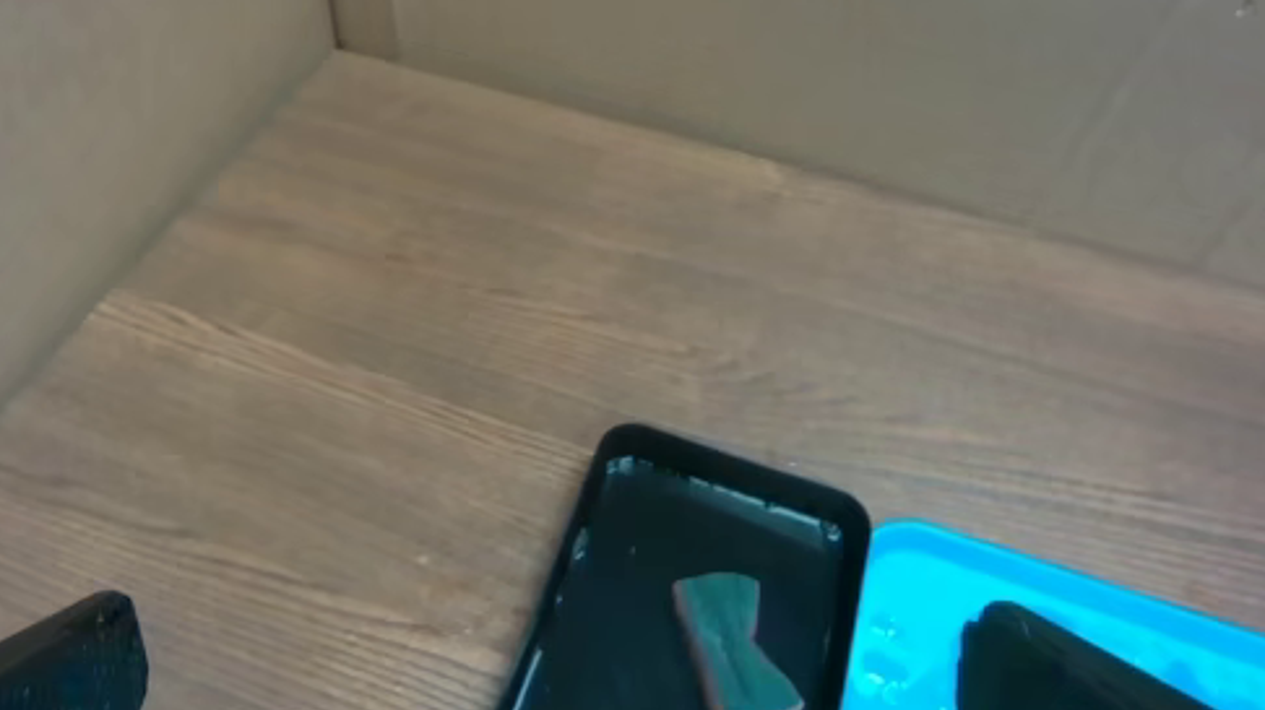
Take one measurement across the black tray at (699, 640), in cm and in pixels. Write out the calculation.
Real span ≈ 19.0 cm
Opposite edges: (541, 613), (843, 666)
Apparent span = √((843 - 541)² + (666 - 613)²) = 307 px
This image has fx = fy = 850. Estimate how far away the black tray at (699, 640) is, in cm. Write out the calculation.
Distance from the camera = focal length × real span / apparent span = 850 × 19.0 / 307 = 52.6 cm
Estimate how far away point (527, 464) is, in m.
0.614
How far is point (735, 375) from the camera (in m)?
0.668
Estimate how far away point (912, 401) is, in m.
0.657
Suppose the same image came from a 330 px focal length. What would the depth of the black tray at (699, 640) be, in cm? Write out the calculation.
Distance from the camera = focal length × real span / apparent span = 330 × 19.0 / 307 = 20.4 cm
